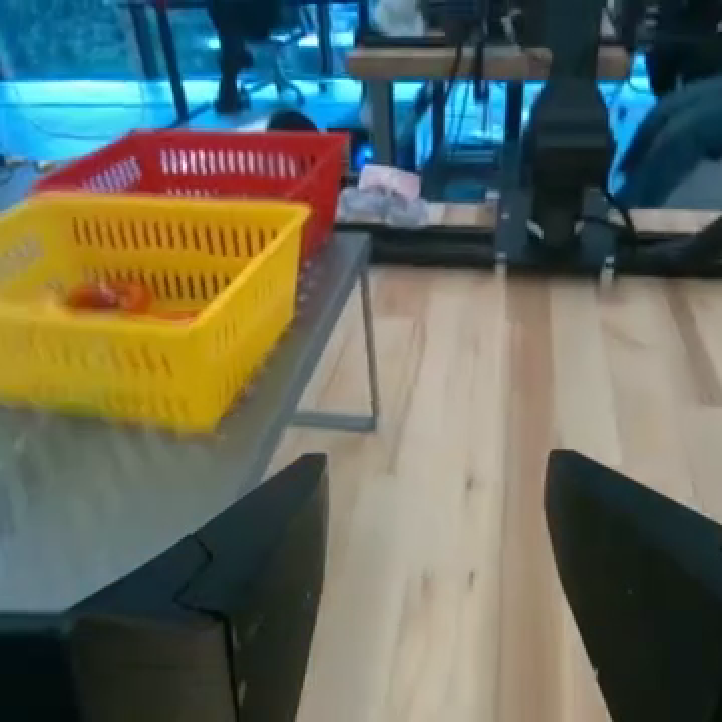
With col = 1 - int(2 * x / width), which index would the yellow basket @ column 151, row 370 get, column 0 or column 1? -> Column 1
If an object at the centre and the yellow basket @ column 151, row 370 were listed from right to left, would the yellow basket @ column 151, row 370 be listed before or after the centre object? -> After
